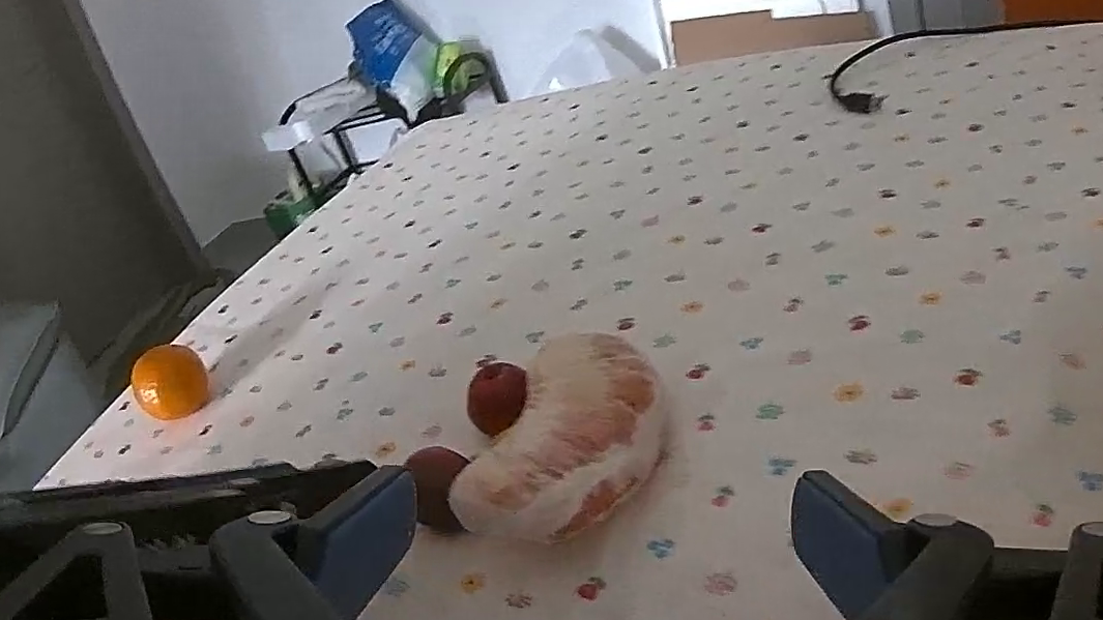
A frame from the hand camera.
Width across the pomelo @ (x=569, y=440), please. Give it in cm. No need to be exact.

approximately 4 centimeters

